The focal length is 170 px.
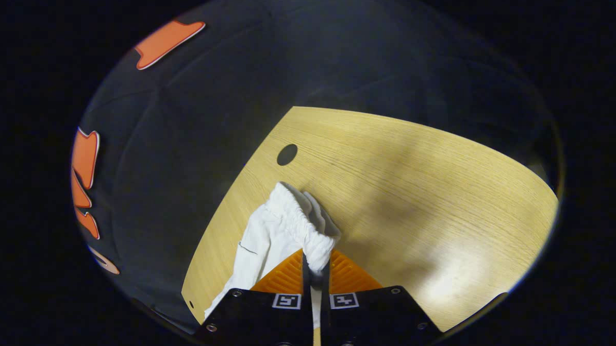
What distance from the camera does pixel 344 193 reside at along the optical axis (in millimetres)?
225

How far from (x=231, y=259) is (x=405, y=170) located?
371mm

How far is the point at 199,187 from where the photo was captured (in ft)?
1.283

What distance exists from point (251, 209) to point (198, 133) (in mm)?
247

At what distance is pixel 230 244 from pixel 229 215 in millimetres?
88

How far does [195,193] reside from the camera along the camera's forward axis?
39.0 centimetres

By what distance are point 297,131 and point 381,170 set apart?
245 millimetres

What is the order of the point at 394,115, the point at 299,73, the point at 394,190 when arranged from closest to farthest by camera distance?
the point at 394,190
the point at 299,73
the point at 394,115

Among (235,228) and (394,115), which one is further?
(394,115)

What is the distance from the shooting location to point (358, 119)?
0.297 m

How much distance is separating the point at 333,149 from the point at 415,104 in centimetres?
39.4

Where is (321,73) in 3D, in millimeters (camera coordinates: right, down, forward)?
(38, -339, 412)

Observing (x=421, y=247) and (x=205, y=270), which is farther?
(x=205, y=270)

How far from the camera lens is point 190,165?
1.144ft

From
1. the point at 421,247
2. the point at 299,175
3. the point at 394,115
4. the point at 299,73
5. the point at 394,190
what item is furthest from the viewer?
the point at 394,115

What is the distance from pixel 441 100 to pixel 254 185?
0.625 metres

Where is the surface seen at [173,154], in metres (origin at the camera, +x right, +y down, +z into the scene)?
(-0.328, -0.056, 0.301)

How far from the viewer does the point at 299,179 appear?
0.954 feet

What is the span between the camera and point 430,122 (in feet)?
1.464

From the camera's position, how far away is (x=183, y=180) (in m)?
0.351

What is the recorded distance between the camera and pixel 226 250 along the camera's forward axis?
30.6cm

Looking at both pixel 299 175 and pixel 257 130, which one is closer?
pixel 299 175

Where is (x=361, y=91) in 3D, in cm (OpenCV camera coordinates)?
(16.2, -28.7, 43.5)
